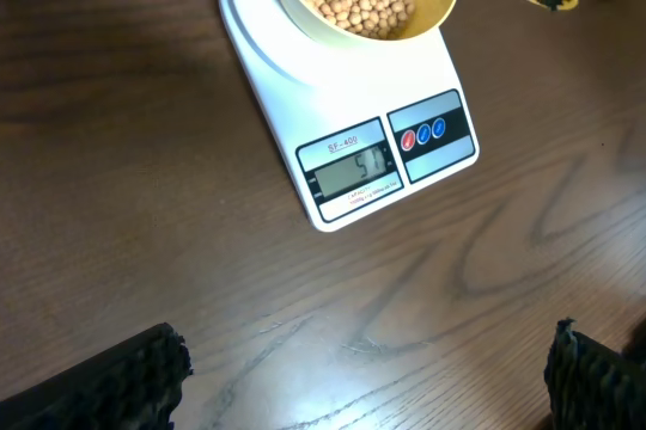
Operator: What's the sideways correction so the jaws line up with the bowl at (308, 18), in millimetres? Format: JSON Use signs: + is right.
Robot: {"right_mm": -34}
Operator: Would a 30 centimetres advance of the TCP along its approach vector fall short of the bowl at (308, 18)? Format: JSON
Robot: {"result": false}
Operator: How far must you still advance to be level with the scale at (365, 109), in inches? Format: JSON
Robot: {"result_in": 8.2}
